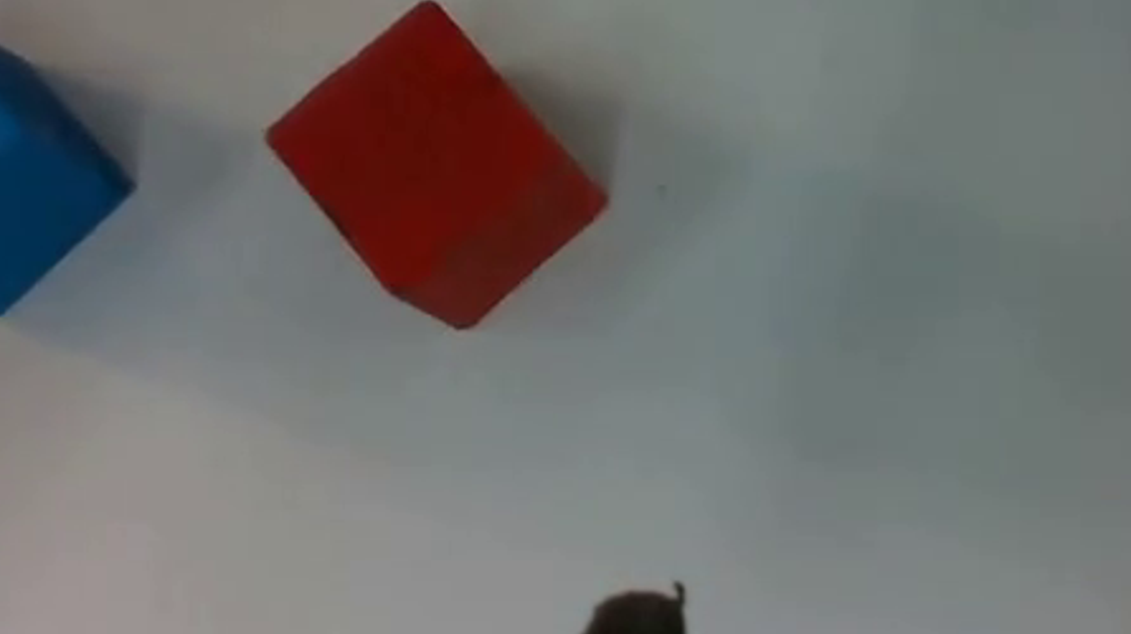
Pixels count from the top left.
Operator: From this photo, how wide is the red cube @ (419, 153)? (Unit: millimetres) A rough figure will do. Just the number.
Robot: 65
